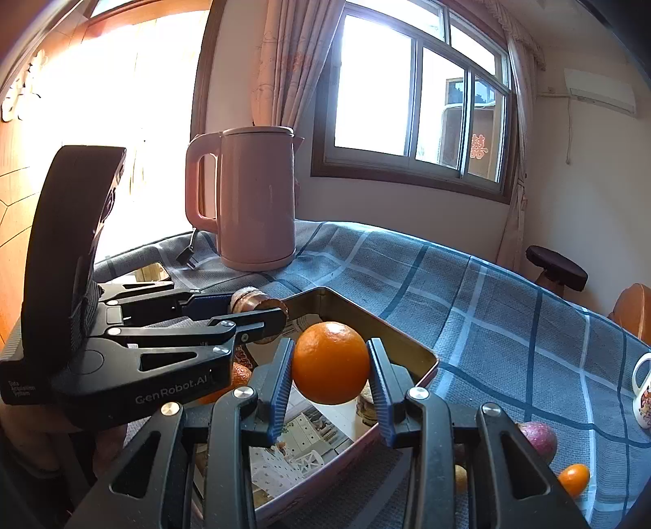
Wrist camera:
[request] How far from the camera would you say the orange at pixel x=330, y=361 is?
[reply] 0.097 m
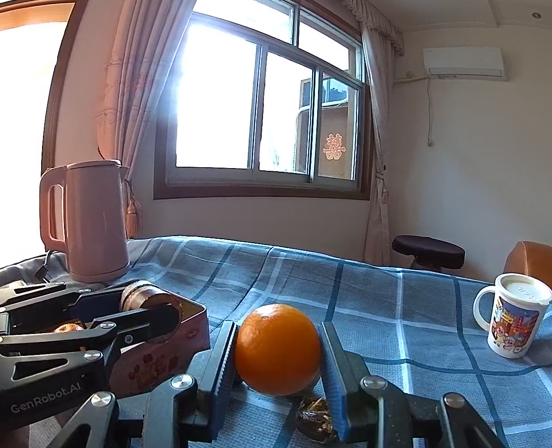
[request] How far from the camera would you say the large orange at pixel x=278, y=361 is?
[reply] 0.090 m
